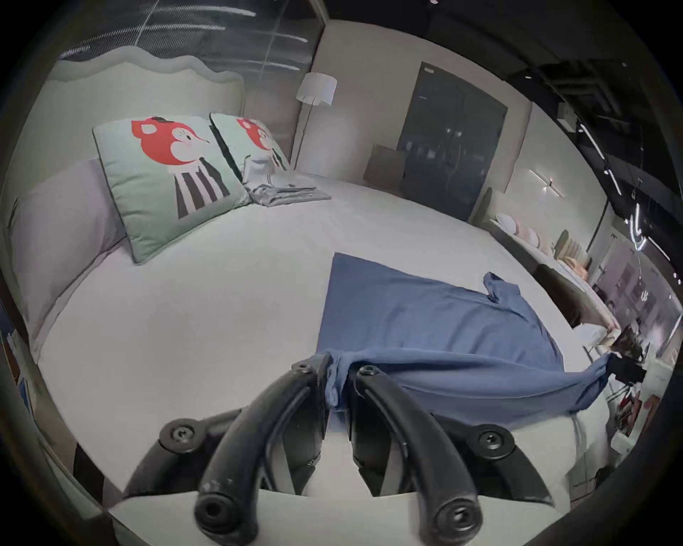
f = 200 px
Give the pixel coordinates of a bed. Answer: (184, 313)
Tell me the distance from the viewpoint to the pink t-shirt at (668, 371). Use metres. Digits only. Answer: Not in the image
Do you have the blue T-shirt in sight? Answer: Yes
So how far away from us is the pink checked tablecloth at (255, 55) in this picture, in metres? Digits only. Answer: Not visible
